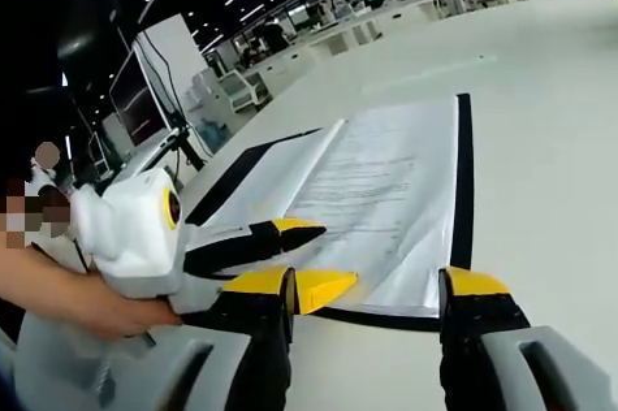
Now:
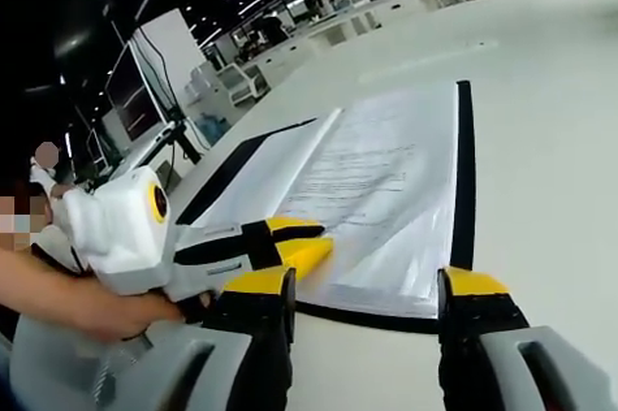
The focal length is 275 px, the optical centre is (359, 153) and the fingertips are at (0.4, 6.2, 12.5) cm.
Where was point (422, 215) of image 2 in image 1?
[423, 221]
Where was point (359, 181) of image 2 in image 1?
[363, 190]
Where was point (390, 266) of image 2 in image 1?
[393, 270]
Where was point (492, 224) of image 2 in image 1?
[489, 229]
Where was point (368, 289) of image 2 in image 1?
[373, 291]
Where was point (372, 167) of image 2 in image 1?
[375, 176]
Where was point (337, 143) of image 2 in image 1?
[341, 153]
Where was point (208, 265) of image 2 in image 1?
[220, 270]
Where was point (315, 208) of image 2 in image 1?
[320, 215]
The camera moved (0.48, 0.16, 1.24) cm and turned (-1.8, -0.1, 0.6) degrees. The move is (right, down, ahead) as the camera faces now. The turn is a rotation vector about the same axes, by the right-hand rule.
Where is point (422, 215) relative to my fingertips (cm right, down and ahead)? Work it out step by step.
In image 1: (423, 221)
Lens distortion: small
Corrected for the turn = (423, 221) rotated by (1.8, 0.1, -0.6) degrees = (424, 211)
Parallax in y = 211 − 215 = -4 px, too small to triangulate
Depth ≈ 19.1 cm
Right of the camera ≈ 4.5 cm
Down from the camera ≈ 4.5 cm
Offset = (right, down, depth) − fingertips = (4.5, 4.5, 19.1) − (0.4, 6.2, 12.5) = (4.1, -1.7, 6.6) cm
Between the fingers? no
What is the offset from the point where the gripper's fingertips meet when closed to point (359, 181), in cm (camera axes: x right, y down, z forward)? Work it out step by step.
In image 1: (363, 190)
Lens distortion: small
Corrected for the turn = (363, 190) rotated by (1.8, 0.1, -0.6) degrees = (364, 181)
Parallax in x = 364 − 359 = 5 px, too small to triangulate
Depth ≈ 26.1 cm
Right of the camera = (x − centre x) × depth / focal length = (359 − 359) × 26.1 / 275 = 0.0 cm
Down from the camera = (y − centre y) × depth / focal length = (181 − 153) × 26.1 / 275 = 2.7 cm
Offset = (right, down, depth) − fingertips = (0.0, 2.7, 26.1) − (0.4, 6.2, 12.5) = (-0.4, -3.5, 13.6) cm
Between the fingers? no
